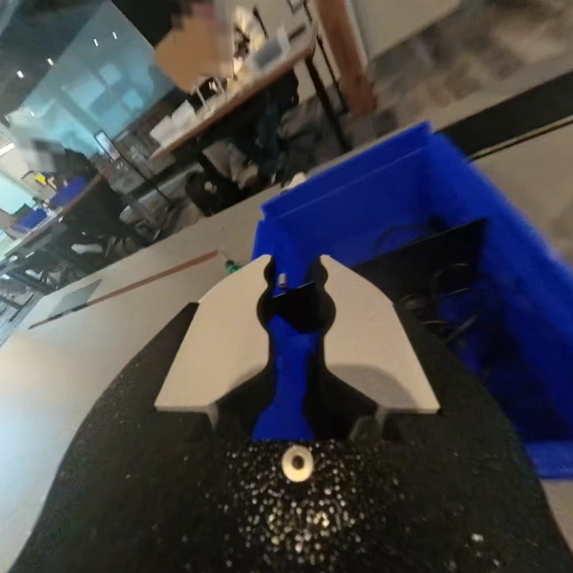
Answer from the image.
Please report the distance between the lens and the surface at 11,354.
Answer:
897 mm
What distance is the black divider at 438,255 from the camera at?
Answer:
217 mm
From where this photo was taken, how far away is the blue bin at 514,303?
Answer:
188 mm
